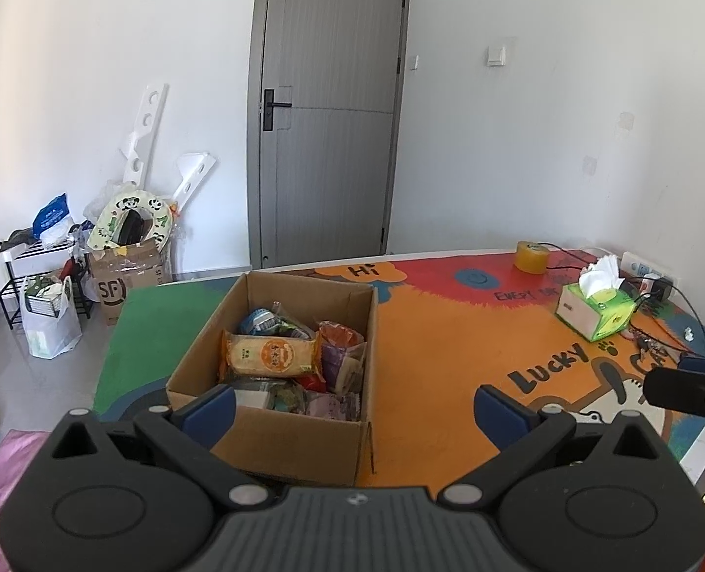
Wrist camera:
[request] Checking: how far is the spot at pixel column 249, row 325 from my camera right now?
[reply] roughly 14.6 inches
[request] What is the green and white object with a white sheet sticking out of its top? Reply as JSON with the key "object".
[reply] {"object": "tissue box"}
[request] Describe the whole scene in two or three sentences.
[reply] A black gripper with dark blue pads reaches toward a table with a bright, cartoon-style cover in orange, green and red. An open cardboard box of packaged items sits on the table, with other odds and ends toward the right. Behind it are white walls, a closed grey door and a pile of belongings on the left.
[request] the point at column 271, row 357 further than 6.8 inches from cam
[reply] yes
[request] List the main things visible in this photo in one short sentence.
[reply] A gripper, a colourful table, a cardboard box of packaged goods, a tissue box, a roll of tape, cables, a grey door and some stored bags and boxes are visible.
